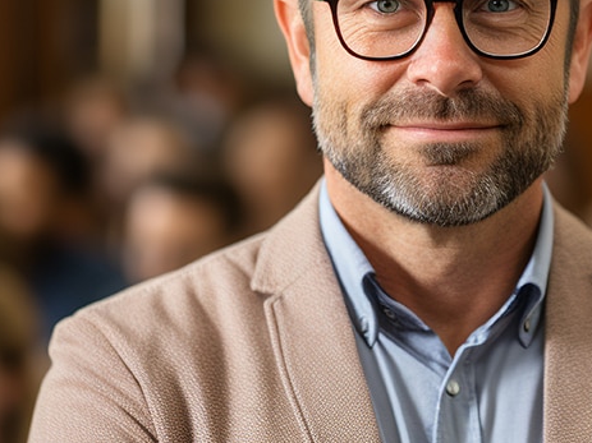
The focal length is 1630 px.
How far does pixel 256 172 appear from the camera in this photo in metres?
5.06

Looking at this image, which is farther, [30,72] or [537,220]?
[30,72]

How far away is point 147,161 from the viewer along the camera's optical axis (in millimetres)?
5061

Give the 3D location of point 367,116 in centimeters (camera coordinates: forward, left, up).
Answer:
(137, -6, 9)

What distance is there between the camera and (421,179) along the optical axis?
1.37 m

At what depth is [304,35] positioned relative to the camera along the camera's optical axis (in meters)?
1.46

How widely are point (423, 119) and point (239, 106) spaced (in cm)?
612

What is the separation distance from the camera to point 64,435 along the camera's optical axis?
4.62 ft

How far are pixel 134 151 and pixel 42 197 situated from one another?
2.12 feet

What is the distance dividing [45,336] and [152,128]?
1.36m

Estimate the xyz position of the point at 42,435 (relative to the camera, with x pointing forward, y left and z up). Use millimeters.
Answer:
(1430, 216, -184)

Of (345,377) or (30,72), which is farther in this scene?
(30,72)

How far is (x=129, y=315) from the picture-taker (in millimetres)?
1442

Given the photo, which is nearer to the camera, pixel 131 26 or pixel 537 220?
pixel 537 220

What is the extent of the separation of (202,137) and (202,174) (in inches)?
113

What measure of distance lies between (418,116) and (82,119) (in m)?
6.17

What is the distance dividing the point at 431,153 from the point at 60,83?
8.56 metres

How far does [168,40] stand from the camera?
12528 mm

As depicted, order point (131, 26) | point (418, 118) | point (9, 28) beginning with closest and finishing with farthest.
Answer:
point (418, 118) → point (9, 28) → point (131, 26)

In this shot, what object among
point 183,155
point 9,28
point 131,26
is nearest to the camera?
point 183,155

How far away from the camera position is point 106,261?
4.60m

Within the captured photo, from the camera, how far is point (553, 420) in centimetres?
141

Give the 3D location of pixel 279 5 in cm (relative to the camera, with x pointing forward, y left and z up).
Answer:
(151, 2, 20)
